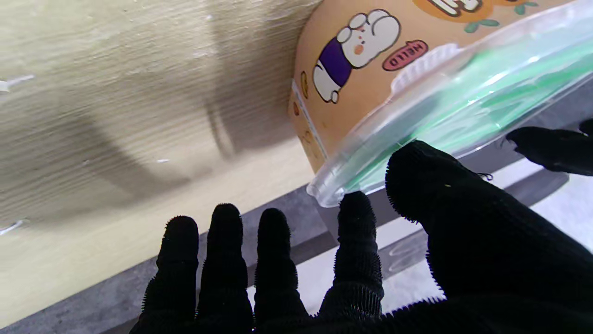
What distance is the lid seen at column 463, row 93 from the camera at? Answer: About 8.0 centimetres
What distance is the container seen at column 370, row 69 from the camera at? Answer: About 8.5 centimetres
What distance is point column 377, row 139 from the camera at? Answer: About 8.6 centimetres
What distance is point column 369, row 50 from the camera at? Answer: About 8.5 centimetres
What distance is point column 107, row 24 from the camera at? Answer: About 6.8 centimetres
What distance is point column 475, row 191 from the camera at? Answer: About 6.4 centimetres
